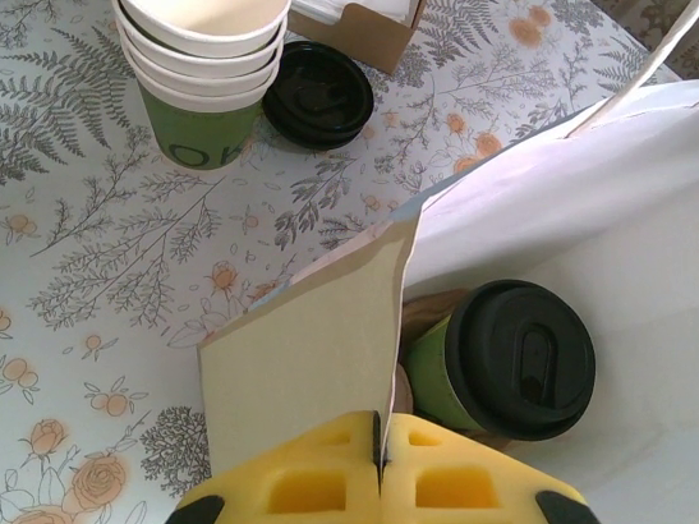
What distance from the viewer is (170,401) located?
32.0 cm

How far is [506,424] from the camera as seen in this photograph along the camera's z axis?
25.2cm

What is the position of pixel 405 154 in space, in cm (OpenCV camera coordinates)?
(5.0, -9.6, 43.9)

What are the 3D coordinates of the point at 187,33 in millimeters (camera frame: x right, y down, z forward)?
(-75, -106, 231)

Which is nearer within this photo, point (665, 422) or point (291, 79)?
point (665, 422)

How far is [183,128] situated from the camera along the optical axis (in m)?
0.309

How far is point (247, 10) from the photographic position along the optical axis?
0.255 metres

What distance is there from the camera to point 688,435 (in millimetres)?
227

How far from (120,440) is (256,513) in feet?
0.933

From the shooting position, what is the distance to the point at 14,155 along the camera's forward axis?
346 mm

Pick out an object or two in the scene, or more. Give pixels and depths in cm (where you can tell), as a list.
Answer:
- black plastic lid [519,358]: 25.3 cm
- white paper bag [327,345]
- floral table [72,269]: 33.1 cm

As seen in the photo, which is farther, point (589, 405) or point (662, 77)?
point (662, 77)

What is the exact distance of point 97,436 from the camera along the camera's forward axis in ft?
0.992

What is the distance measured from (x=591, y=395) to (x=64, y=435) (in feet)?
0.983

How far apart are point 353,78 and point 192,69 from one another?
0.186m

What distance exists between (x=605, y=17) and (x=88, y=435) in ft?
2.279

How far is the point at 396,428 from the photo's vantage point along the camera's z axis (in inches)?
3.26

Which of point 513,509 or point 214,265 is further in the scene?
point 214,265
